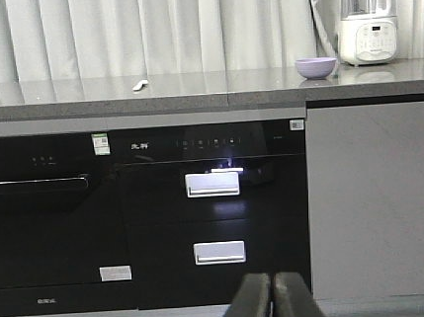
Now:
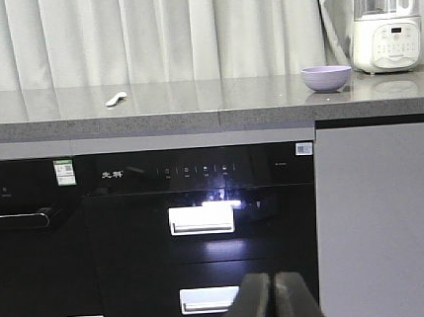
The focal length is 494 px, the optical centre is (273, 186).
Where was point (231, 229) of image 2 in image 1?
[237, 192]
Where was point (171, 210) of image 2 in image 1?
[187, 176]
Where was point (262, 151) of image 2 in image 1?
[262, 127]
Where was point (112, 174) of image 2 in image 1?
[139, 145]
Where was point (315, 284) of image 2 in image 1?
[306, 239]
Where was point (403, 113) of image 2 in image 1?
[377, 94]
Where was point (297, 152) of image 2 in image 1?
[292, 127]
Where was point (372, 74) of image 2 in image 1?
[356, 66]
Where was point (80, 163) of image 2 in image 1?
[113, 136]
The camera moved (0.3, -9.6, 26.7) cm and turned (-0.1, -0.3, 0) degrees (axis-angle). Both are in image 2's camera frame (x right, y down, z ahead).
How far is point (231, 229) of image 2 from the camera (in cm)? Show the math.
Match in image 1: (237, 192)
Lens distortion: small
Without the rotation = (237, 192) rotated by (0.1, 0.3, 0) degrees = (240, 191)
Parallax in y = 191 − 229 = -38 px
Pixels from centre = 191 − 186 = 5 px
Depth = (focal length × move down − pixels from centre × move ahead) ÷ parallax = (494 × (-9.6) − 5 × 26.7) ÷ (-38) = (-4742.4 − 133.5) ÷ (-38) = -4875.9 ÷ (-38) = 128.3 cm
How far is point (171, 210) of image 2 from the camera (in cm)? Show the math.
Match in image 1: (187, 176)
Lens distortion: small
Without the rotation = (187, 176) rotated by (0.1, 0.3, 0) degrees = (190, 175)
Parallax in y = 175 − 210 = -35 px
Pixels from centre = 175 − 186 = -11 px
Depth = (focal length × move down − pixels from centre × move ahead) ÷ parallax = (494 × (-9.6) − (-11) × 26.7) ÷ (-35) = (-4742.4 − (-293.7)) ÷ (-35) = -4448.7 ÷ (-35) = 127.1 cm
